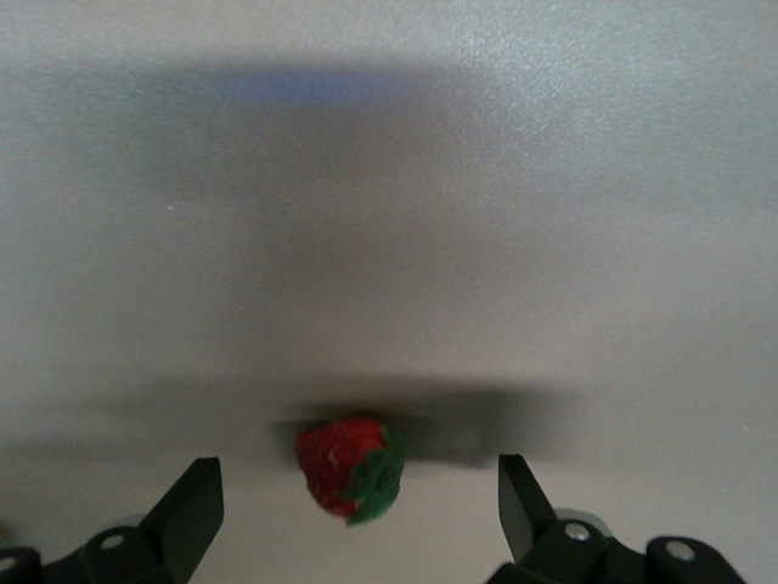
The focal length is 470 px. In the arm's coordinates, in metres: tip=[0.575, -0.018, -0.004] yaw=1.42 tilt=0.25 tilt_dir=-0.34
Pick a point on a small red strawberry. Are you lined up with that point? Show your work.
Small red strawberry: at (349, 459)
Spot straight below the gripper: (361, 465)
Error right in the picture ~ -0.002 m
Error up in the picture ~ 0.018 m
Picture right, in the arm's axes = (cos(yaw), sin(yaw)) = (cos(1.42), sin(1.42)) = (0.150, 0.989)
Picture up, in the arm's axes = (-sin(yaw), cos(yaw)) = (-0.989, 0.150)
Move = error right * picture right + error up * picture up = -0.002 * (0.150, 0.989) + 0.018 * (-0.989, 0.150) = (-0.018, 0.001) m
New position = tip + move = (0.575, -0.018) + (-0.018, 0.001) = (0.557, -0.017) m
Distance to move = sqrt((-0.018)**2 + 0.001**2) = 0.018 m
Lined up (within 0.02 m)? 0.018 < 0.02, so yes
